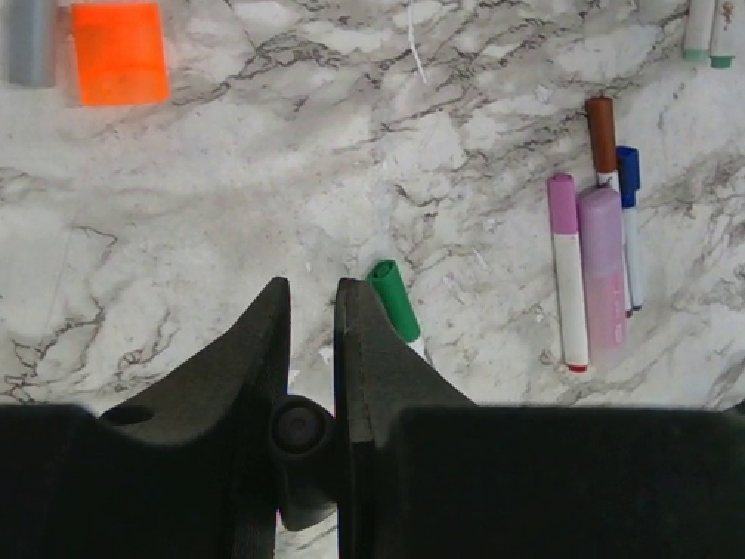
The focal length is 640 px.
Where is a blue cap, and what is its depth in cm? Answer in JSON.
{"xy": [628, 167], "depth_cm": 33.8}
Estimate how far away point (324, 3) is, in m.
0.239
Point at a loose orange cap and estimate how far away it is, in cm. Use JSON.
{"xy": [118, 52], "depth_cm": 19.4}
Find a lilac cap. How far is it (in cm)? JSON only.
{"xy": [562, 201], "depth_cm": 32.5}
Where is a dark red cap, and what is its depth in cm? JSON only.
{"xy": [600, 130], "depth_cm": 32.6}
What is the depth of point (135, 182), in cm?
22.0
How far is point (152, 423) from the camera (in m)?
0.068
